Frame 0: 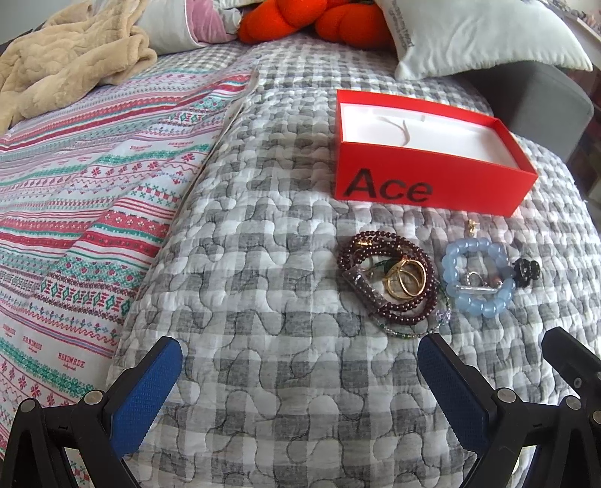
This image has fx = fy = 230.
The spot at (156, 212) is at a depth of 0.287 m.
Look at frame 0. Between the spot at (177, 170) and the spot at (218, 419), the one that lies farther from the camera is the spot at (177, 170).
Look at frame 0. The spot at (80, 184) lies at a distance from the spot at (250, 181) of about 0.315 m.
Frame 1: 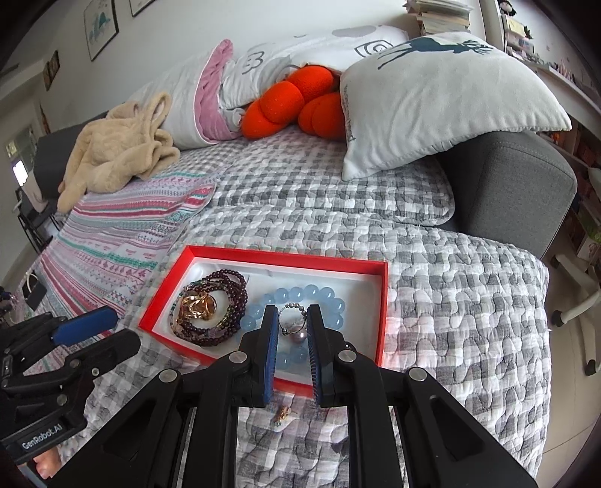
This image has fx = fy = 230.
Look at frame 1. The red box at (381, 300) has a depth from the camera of 0.145 m.
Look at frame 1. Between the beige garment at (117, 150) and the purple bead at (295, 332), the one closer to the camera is the purple bead.
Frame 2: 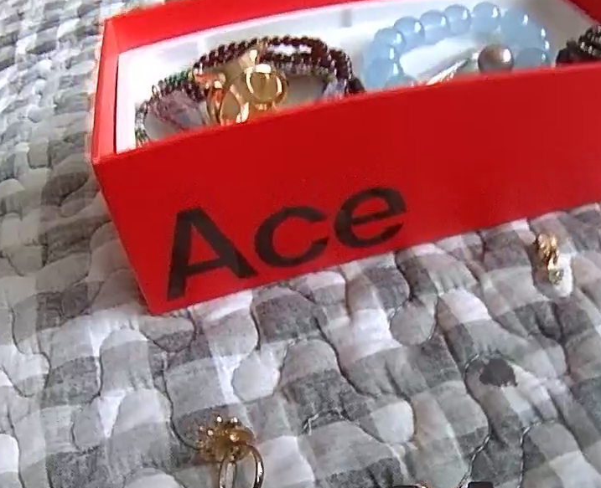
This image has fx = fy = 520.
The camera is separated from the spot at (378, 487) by 0.134 m.
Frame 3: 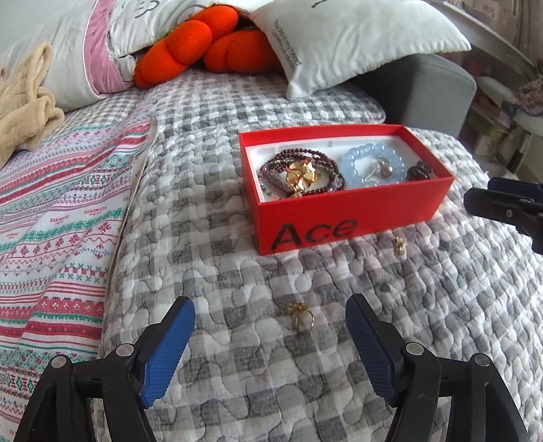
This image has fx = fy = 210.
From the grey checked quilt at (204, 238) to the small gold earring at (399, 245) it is 0.171 m.
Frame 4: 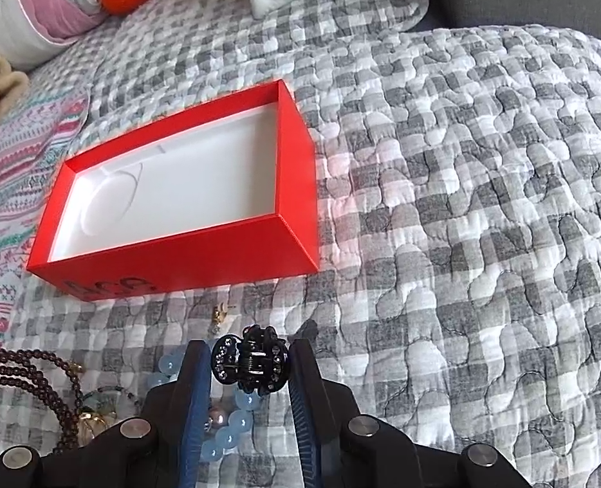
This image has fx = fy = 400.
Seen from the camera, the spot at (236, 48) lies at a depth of 0.381 m.
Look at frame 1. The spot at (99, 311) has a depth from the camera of 0.119 m.
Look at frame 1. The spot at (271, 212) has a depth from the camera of 0.324 m.
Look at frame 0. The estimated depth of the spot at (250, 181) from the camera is 0.237 m.
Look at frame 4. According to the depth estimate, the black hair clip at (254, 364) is 0.118 m from the camera.
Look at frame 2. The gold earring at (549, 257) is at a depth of 0.179 m.
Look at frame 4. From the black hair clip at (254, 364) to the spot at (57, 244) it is 0.197 m.
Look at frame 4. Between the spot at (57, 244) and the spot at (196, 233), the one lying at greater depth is the spot at (57, 244).
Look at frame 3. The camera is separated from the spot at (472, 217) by 0.228 m.
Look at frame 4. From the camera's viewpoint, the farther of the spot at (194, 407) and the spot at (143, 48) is the spot at (143, 48).
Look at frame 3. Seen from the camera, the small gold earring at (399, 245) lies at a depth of 0.202 m.
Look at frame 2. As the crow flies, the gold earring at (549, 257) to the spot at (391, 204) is 0.052 m.
